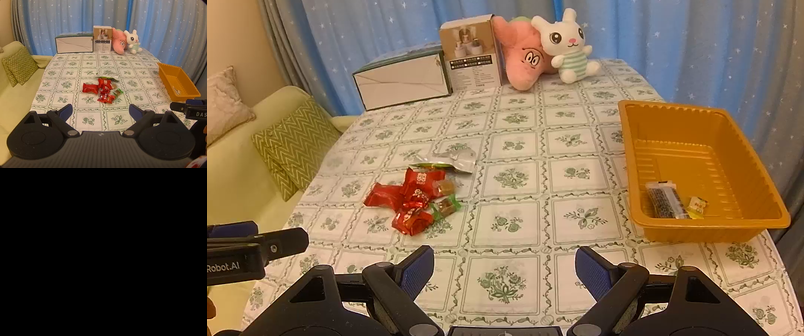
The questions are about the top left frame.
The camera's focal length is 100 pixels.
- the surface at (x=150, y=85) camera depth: 43 centimeters
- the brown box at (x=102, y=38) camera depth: 64 centimeters
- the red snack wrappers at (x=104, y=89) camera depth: 37 centimeters
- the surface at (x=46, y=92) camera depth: 37 centimeters
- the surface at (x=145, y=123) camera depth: 7 centimeters
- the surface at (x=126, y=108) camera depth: 33 centimeters
